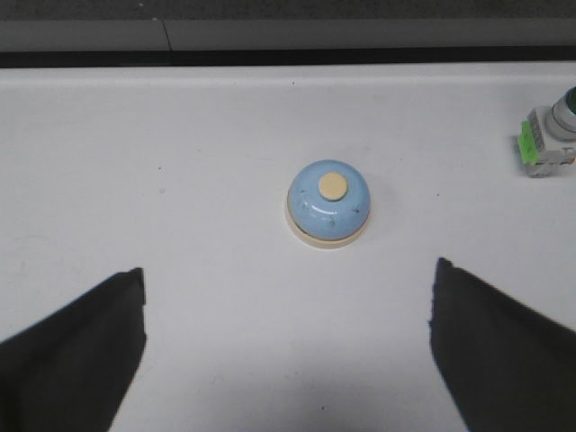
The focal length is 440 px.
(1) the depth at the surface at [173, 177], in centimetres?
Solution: roughly 34.7 centimetres
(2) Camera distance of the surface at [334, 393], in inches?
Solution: roughly 11.3 inches
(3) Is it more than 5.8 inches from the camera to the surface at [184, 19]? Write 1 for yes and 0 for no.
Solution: 1
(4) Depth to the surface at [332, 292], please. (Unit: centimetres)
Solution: roughly 31.4 centimetres
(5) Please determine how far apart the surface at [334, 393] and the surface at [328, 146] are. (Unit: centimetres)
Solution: roughly 18.5 centimetres
